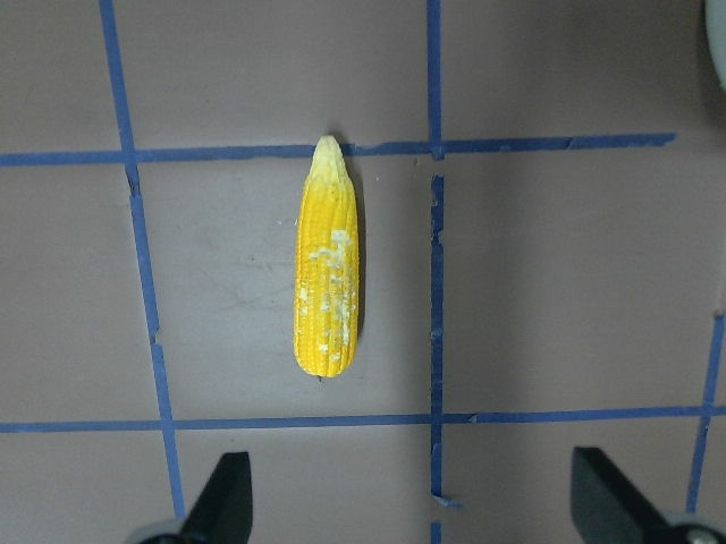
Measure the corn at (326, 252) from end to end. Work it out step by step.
Real size: about 18.1 cm
Edge pixels: (324, 376), (329, 136)
Size in the image = sqrt((329 - 324)^2 + (376 - 136)^2) = 240 px
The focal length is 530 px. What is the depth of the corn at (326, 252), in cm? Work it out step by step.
Depth = focal length * real size / size in the image = 530 * 18.1 / 240 = 40.0 cm
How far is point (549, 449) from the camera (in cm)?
47.8
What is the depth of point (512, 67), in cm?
39.0
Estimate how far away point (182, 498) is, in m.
0.494
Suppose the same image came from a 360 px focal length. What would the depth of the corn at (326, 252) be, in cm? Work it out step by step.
Depth = focal length * real size / size in the image = 360 * 18.1 / 240 = 27.2 cm
